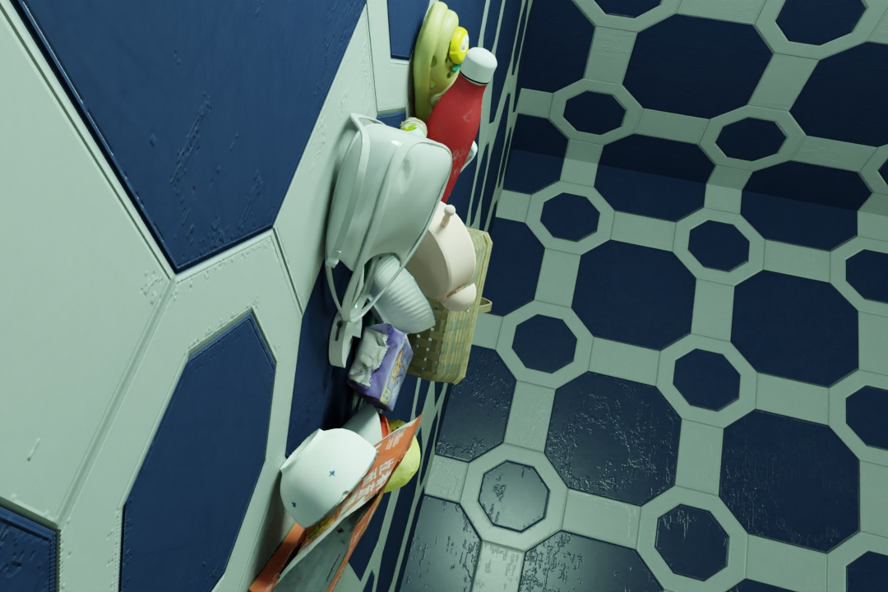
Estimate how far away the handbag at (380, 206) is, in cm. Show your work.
Edge pixels: (401, 129), (349, 322)
True size parallel to the image plane ≈ 21.9 cm
Size in pixels = √((401 - 349)² + (322 - 129)²) = 200 px
Focal length ≈ 750 px
Distance = focal length × true size / size in pixels = 750 × 21.9 / 200 = 82.1 cm
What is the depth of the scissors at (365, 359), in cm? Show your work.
Edge pixels: (377, 330), (361, 397)
True size parallel to the image plane ≈ 9.9 cm
Size in pixels = √((377 - 361)² + (397 - 330)²) = 69 px
Distance = focal length × true size / size in pixels = 750 × 9.9 / 69 = 107.6 cm
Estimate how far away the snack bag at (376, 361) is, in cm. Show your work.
Edge pixels: (394, 327), (366, 400)
True size parallel to the image plane ≈ 10.6 cm
Size in pixels = √((394 - 366)² + (400 - 327)²) = 78 px
Distance = focal length × true size / size in pixels = 750 × 10.6 / 78 = 101.9 cm
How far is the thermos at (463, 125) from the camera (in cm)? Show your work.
Edge pixels: (495, 59), (441, 199)
True size parallel to the image plane ≈ 20.9 cm
Size in pixels = √((495 - 441)² + (199 - 59)²) = 150 px
Distance = focal length × true size / size in pixels = 750 × 20.9 / 150 = 104.5 cm
